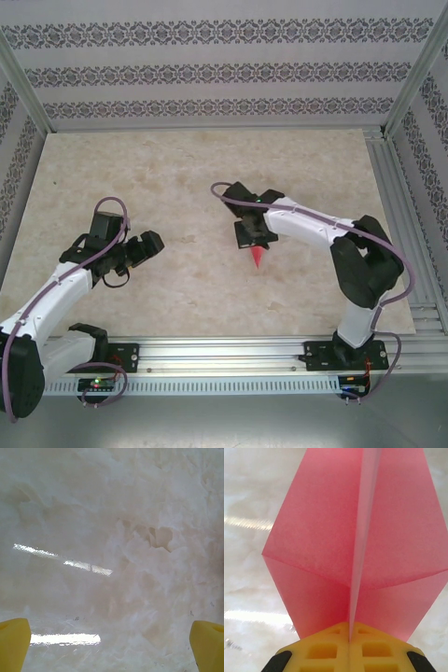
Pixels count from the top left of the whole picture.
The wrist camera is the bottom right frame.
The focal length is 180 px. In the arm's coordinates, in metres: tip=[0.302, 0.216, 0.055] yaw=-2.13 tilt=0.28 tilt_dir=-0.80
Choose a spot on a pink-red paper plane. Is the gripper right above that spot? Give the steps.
Pink-red paper plane: at (320, 541)
Spot straight below the gripper: (345, 597)
Offset right in the image ~ -0.017 m
Offset up in the image ~ 0.044 m
Image right, in the arm's axes = (cos(yaw), sin(yaw)) = (cos(-2.13), sin(-2.13)) = (-0.531, -0.848)
Image up, in the arm's axes = (-sin(yaw), cos(yaw)) = (0.848, -0.531)
Move = offset right * image right + offset up * image up = -0.017 * (-0.531, -0.848) + 0.044 * (0.848, -0.531) = (0.046, -0.009) m
Goal = tip + move = (0.302, 0.216) + (0.046, -0.009) = (0.348, 0.207) m
Distance to move = sqrt(0.046**2 + (-0.009)**2) = 0.047 m
Lined up (within 0.02 m)? 0.047 >= 0.02, so no
